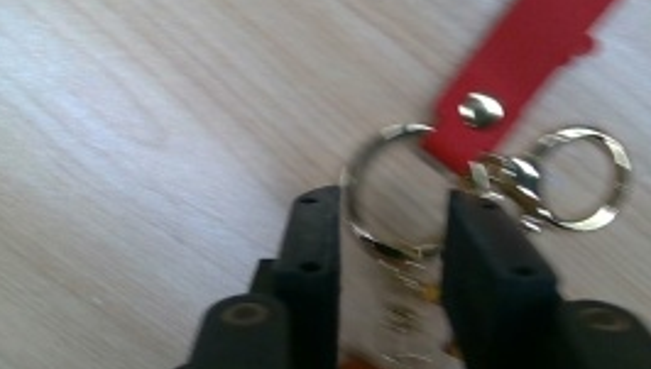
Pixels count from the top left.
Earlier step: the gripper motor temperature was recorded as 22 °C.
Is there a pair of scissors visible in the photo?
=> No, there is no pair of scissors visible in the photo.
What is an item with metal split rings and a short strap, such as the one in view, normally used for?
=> Holding keys
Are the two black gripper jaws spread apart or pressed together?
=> Spread apart
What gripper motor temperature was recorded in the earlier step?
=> 22 °C
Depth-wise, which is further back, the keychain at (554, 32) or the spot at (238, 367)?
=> keychain at (554, 32)
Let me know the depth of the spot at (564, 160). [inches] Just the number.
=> 4.6
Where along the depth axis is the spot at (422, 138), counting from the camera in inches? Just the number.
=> 4.6
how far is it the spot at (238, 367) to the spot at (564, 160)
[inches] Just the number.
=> 3.5
